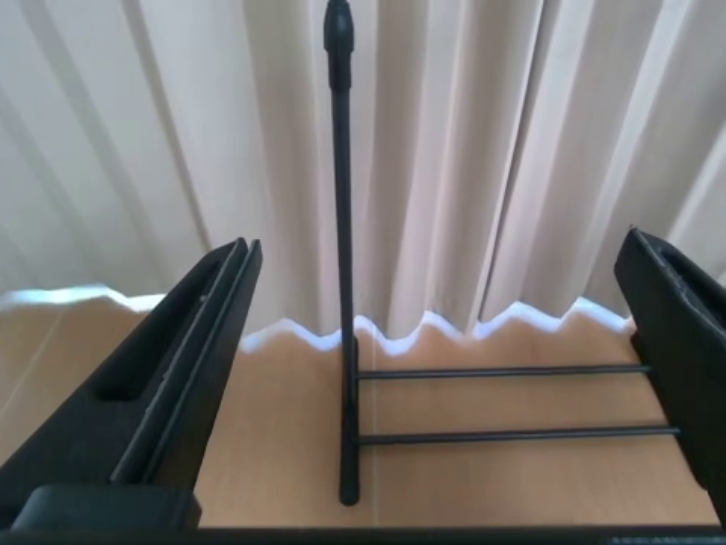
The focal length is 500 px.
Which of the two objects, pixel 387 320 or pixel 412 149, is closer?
pixel 412 149

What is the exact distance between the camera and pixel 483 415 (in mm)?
1123

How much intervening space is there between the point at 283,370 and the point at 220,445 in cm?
22.6

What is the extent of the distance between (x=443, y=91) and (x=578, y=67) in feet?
0.816

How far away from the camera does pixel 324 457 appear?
3.502ft

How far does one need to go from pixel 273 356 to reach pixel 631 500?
2.850 feet

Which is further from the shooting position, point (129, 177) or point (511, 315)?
point (511, 315)

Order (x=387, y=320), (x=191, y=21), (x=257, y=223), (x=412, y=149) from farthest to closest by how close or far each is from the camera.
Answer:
(x=387, y=320)
(x=257, y=223)
(x=412, y=149)
(x=191, y=21)

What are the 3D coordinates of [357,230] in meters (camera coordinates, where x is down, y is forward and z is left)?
(-0.092, 1.096, 0.009)

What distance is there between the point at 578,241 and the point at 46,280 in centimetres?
128.0

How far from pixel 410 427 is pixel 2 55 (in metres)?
1.028

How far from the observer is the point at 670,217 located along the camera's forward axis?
105.5 cm

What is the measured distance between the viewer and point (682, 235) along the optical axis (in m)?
1.161

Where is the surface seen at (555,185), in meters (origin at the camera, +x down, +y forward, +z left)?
(-0.189, 1.042, -0.418)

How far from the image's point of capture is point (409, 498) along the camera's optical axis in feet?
3.273

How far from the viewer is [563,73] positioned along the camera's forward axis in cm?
84.5

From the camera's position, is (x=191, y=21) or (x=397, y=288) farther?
(x=397, y=288)

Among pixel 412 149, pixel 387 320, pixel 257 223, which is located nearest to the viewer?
pixel 412 149

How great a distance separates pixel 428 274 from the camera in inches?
47.93

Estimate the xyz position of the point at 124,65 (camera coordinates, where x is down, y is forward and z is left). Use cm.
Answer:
(-35.1, 87.0, 40.3)

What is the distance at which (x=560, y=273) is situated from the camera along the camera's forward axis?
1185mm

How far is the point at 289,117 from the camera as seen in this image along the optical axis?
0.918 m

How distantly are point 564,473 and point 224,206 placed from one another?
0.915 meters
